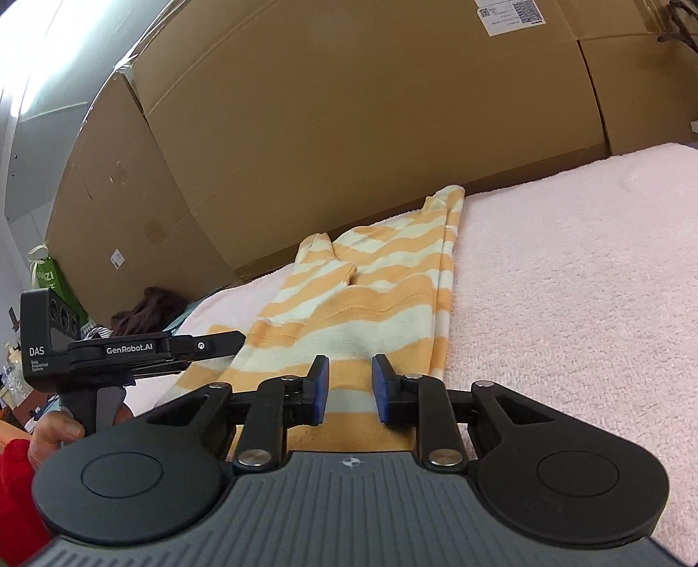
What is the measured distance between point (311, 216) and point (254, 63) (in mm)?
244

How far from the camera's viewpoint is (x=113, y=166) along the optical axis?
535 mm

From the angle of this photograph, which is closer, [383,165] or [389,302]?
[389,302]

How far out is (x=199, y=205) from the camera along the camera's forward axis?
0.505 metres

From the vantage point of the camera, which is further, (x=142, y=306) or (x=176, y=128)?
(x=142, y=306)

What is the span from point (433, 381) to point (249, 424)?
2.35 inches

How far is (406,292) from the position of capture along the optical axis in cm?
20.7

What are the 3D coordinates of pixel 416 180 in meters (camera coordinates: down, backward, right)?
(-0.146, -0.406, 0.080)

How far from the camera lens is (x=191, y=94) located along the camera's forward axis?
1.299ft

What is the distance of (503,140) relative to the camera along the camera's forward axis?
34.6cm

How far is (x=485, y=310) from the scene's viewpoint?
0.594 ft

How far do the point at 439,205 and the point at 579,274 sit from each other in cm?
19.5

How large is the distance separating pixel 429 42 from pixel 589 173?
0.772 feet

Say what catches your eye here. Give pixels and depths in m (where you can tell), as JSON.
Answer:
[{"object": "garment", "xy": [375, 301], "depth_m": 0.202}, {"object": "green bag", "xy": [48, 279]}]

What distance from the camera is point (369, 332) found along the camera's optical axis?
17.4cm

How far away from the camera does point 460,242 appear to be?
280 millimetres

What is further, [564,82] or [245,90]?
[245,90]

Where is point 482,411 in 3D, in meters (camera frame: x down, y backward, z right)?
(0.033, -0.082, 0.035)
